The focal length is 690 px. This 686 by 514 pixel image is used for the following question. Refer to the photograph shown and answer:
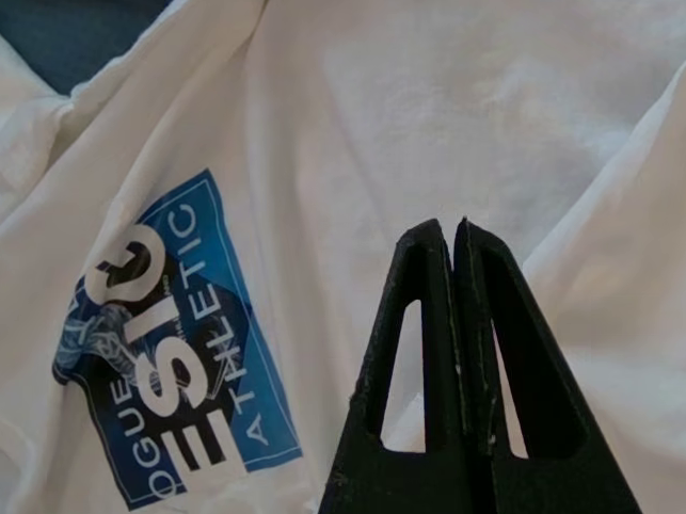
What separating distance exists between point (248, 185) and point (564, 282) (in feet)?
0.47

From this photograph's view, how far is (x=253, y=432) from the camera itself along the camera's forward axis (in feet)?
1.06

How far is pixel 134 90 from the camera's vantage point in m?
0.31

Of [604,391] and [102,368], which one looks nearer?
[604,391]

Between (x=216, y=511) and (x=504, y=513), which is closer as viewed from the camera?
(x=504, y=513)

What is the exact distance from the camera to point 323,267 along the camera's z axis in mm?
286

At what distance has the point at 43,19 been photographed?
39.3 centimetres

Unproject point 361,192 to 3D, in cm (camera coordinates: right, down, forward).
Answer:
(0.7, -2.5, 27.0)

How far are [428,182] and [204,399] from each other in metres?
0.16

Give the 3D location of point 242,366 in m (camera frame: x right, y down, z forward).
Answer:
(-0.046, 0.051, 0.322)

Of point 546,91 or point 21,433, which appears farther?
point 21,433

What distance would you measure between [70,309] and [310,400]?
0.14m

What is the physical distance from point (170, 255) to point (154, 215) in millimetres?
21

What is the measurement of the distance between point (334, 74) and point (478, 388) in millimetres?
200

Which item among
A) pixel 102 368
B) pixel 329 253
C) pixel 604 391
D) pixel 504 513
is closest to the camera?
pixel 504 513

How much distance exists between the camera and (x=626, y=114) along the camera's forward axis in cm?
22.0

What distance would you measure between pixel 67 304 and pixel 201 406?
0.316ft

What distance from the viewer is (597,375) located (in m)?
0.22

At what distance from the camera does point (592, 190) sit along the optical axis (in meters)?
0.22

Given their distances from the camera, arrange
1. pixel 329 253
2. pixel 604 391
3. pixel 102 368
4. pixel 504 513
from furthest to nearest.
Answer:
pixel 102 368 → pixel 329 253 → pixel 604 391 → pixel 504 513

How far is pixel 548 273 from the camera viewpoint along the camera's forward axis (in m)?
0.22

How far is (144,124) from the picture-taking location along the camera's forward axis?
1.056 feet

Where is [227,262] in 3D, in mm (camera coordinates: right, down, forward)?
(-52, 3, 319)
